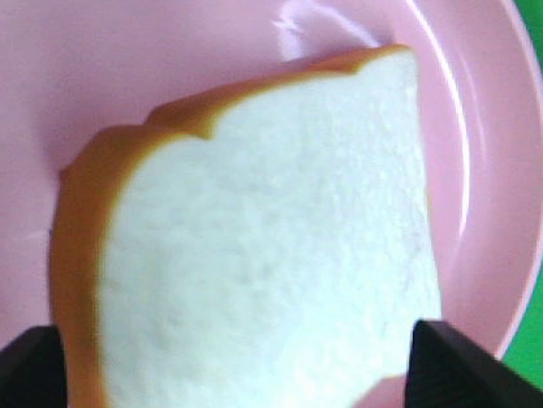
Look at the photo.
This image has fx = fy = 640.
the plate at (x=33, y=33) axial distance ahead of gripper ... 9cm
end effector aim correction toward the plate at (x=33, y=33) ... left 6cm / up 5cm
